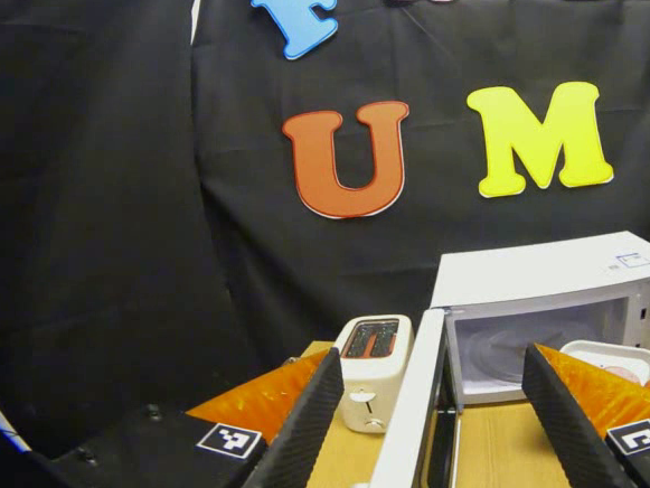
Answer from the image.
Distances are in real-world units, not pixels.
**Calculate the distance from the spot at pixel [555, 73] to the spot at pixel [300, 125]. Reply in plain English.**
Taking depth into account, the spot at pixel [555, 73] and the spot at pixel [300, 125] are 64.9 centimetres apart.

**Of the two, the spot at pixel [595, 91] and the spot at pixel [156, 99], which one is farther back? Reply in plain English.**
Out of the spot at pixel [595, 91] and the spot at pixel [156, 99], the one further from the camera is the spot at pixel [156, 99].

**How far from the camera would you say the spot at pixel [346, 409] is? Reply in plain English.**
The z-distance from the camera to the spot at pixel [346, 409] is 49.9 centimetres.

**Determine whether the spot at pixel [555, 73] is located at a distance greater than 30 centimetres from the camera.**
yep

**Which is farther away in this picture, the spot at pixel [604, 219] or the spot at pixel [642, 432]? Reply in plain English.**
From the camera's viewpoint, the farther of the spot at pixel [604, 219] and the spot at pixel [642, 432] is the spot at pixel [604, 219].

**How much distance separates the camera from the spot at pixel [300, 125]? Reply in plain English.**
Along the camera's viewing axis, the spot at pixel [300, 125] is 83.7 centimetres out.

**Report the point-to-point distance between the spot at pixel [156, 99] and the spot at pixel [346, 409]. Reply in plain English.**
A string stretched from the spot at pixel [156, 99] to the spot at pixel [346, 409] would measure 85.6 centimetres.

